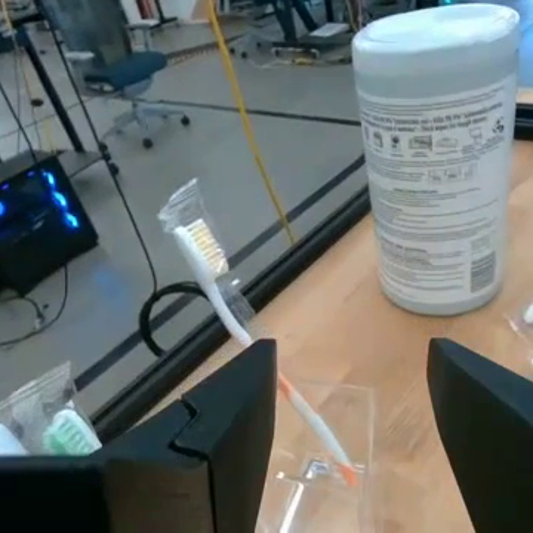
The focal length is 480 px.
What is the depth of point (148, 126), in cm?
366.5
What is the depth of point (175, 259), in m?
2.15
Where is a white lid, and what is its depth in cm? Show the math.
Location: (437, 28)
Opposite edges: (353, 47), (516, 28)
Apparent span = sqrt((516 - 353)^2 + (47 - 28)^2) = 164 px
Actual span: about 9.9 cm
Depth = focal length * actual span / apparent span = 480 * 9.9 / 164 = 29.0 cm
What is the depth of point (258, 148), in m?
2.99
